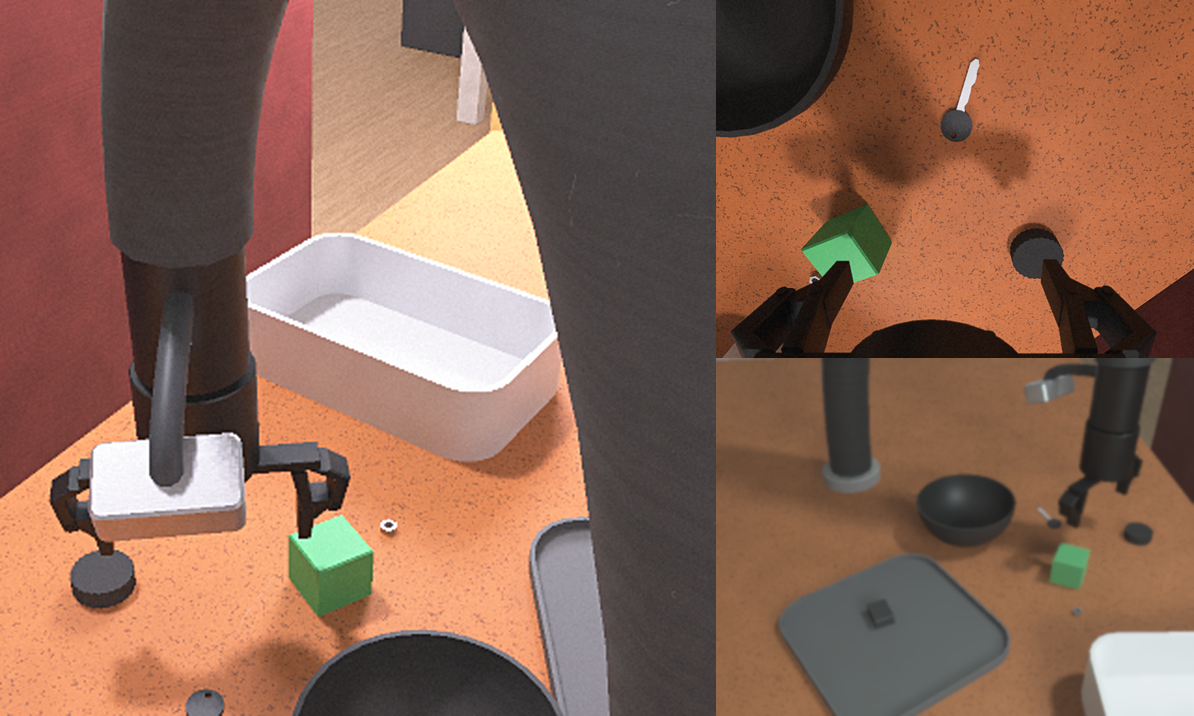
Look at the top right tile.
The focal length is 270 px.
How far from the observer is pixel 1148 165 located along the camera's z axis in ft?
0.60

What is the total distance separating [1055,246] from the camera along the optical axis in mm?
195

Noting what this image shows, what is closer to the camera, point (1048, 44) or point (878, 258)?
point (1048, 44)

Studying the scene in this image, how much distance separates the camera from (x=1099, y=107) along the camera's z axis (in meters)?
0.17

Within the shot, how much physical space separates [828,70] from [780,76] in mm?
69

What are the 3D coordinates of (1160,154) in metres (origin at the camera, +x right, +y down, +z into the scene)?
(0.138, -0.017, 0.179)

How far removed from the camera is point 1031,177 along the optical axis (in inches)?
7.43

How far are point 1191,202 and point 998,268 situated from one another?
0.15 m

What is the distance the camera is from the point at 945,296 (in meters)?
0.23

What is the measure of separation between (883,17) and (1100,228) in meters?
0.21

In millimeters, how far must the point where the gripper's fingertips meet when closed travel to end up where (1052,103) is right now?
122

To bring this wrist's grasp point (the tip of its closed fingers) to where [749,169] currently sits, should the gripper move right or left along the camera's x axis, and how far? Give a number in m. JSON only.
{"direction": "left", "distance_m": 0.144}

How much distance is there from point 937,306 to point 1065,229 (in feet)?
0.43

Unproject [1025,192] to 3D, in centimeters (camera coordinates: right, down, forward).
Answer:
(5.1, 1.0, 19.3)

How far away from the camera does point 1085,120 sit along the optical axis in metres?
0.17

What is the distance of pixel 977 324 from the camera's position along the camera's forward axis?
9.68 inches

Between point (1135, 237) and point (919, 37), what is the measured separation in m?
0.21

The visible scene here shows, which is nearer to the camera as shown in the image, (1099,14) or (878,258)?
(1099,14)

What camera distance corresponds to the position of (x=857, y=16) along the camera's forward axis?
0.15 m

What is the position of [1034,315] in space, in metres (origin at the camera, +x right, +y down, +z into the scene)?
(0.071, 0.123, 0.239)

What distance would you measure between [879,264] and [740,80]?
0.463ft

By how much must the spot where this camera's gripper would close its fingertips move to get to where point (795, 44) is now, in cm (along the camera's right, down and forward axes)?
(-8.9, -12.9, 1.5)

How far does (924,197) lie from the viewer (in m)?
0.20
